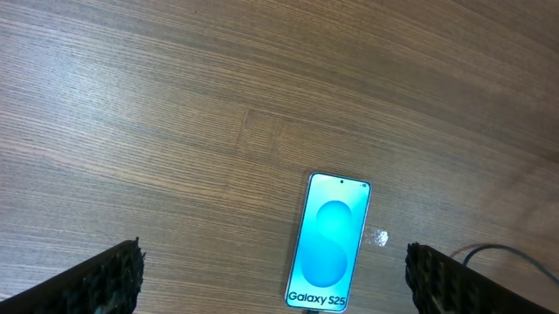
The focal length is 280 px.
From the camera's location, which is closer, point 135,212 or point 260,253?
point 135,212

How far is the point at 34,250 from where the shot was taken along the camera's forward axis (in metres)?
0.26

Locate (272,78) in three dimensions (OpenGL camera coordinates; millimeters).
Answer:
(-7, 82, -292)

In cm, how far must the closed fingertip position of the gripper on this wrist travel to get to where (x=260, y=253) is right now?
21.3

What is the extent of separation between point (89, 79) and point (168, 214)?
0.475ft

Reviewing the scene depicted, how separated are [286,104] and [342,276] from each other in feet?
0.64

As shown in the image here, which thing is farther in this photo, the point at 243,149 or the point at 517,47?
the point at 517,47

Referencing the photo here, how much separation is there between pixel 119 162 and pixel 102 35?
119mm

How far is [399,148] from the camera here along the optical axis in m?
0.32

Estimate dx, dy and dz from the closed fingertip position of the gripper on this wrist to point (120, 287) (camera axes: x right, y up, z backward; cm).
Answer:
(-4.7, -0.5, 1.2)

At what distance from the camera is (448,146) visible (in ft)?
1.10

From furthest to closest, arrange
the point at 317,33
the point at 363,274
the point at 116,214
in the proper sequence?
1. the point at 363,274
2. the point at 317,33
3. the point at 116,214

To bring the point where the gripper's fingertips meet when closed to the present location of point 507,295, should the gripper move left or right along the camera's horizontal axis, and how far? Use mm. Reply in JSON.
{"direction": "right", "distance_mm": 51}

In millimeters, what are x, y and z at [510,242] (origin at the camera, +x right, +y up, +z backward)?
(296, -108, -359)

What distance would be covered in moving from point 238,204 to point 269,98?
0.373 feet

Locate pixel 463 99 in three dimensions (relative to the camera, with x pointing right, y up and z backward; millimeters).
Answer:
(220, 70, -337)

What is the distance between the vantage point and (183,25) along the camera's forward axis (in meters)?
0.27

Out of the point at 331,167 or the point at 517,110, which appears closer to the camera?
the point at 331,167

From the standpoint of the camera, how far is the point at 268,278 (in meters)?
0.30

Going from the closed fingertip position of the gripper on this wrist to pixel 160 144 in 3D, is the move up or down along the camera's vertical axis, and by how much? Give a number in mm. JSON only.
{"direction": "up", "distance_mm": 47}

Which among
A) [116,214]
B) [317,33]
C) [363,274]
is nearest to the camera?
[116,214]

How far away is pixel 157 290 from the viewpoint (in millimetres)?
278

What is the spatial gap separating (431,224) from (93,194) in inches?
14.35

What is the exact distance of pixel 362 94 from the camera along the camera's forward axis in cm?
31.1

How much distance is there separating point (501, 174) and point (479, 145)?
50 mm

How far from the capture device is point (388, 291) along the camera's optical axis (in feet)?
1.07

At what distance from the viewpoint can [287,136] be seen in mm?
297
